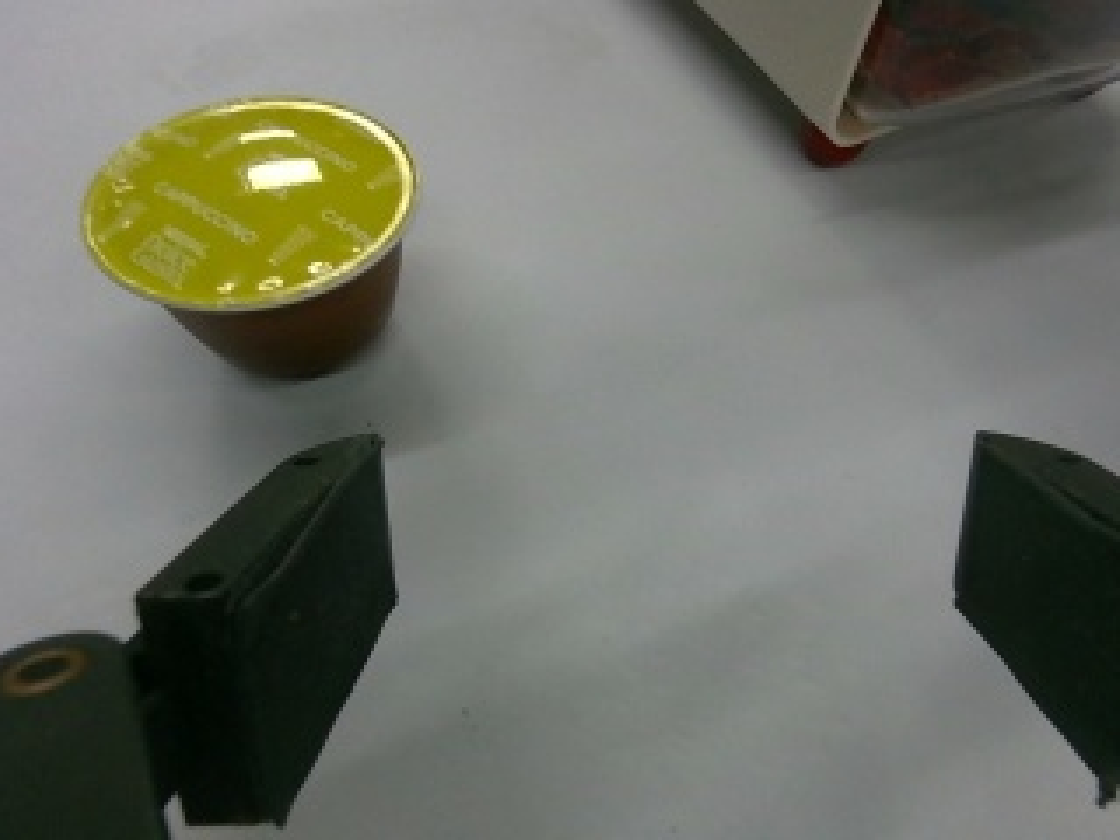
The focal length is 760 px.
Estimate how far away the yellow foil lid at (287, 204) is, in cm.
12.1
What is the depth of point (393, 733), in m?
0.115
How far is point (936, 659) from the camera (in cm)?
12.9
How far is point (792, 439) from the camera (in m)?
0.152
